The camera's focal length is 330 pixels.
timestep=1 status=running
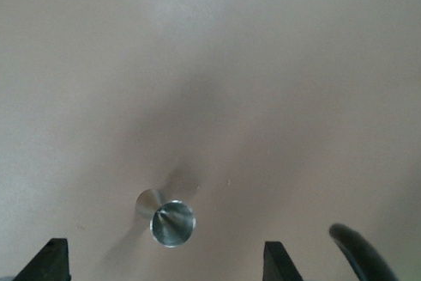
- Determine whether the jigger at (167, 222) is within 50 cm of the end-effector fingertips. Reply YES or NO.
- YES
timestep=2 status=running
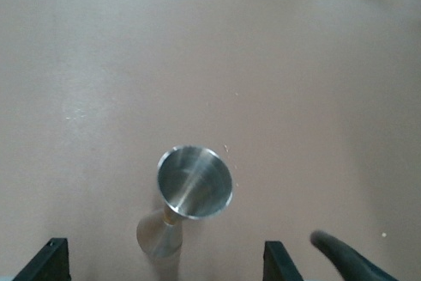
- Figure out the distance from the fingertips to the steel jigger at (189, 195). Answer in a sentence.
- From the end effector fingertips to the steel jigger at (189, 195) it is 7.0 cm.
